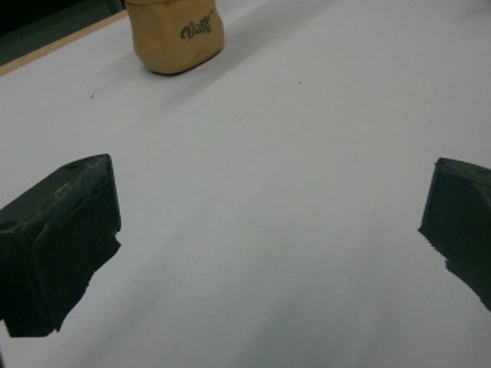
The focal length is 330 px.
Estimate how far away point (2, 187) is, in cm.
21.9
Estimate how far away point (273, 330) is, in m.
0.13
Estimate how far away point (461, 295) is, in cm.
13.2
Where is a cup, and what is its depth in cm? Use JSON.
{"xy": [175, 34], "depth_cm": 27.3}
